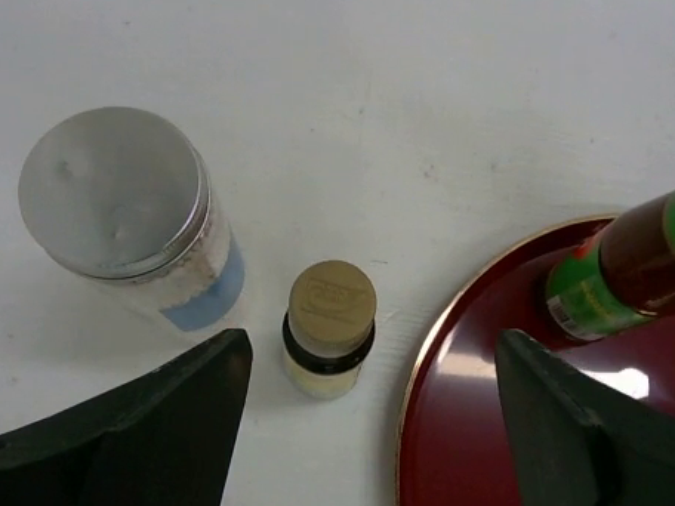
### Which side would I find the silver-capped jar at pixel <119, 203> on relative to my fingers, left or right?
left

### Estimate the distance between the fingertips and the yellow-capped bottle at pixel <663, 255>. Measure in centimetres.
14.4 cm

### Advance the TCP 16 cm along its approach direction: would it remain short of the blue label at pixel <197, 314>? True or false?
false

